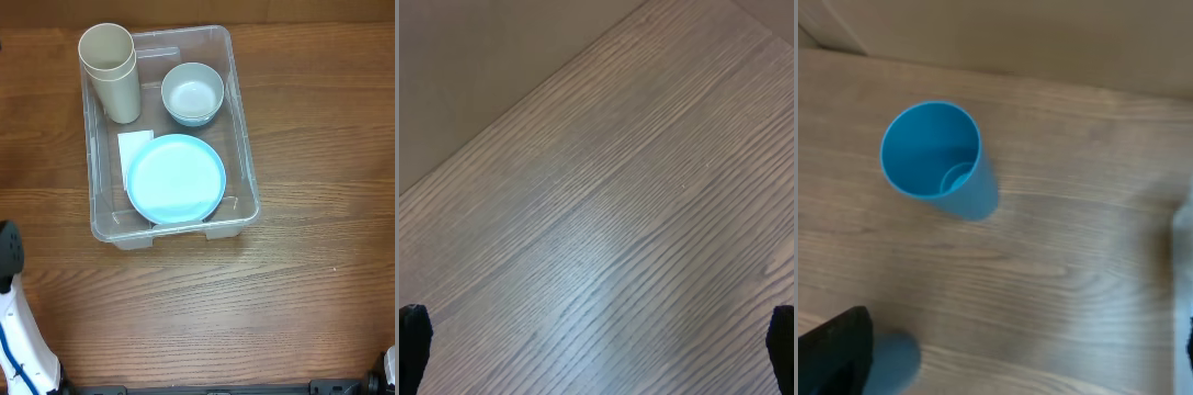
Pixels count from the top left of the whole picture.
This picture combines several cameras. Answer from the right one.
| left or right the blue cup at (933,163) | left |
